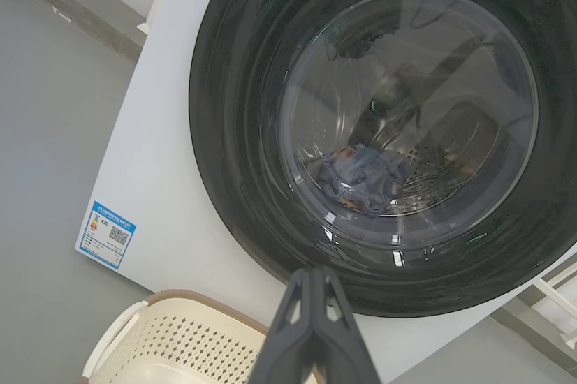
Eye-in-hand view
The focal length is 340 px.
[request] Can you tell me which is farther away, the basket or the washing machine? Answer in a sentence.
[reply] Between the basket and the washing machine, the more distant from the lens is the basket.
